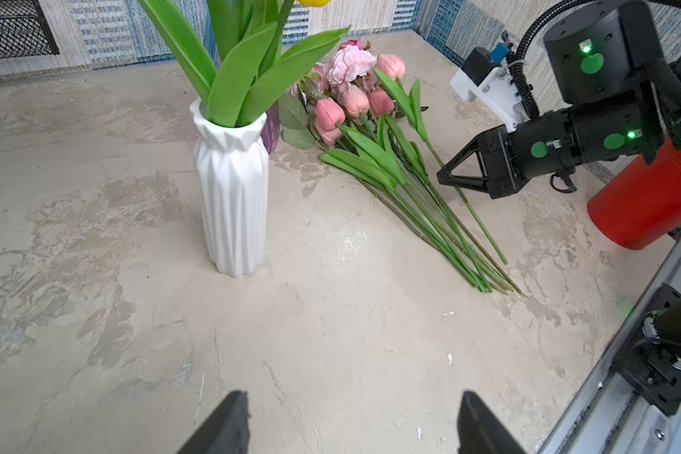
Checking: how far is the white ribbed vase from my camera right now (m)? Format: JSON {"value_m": 0.274}
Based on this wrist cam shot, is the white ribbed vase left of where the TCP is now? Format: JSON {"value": true}
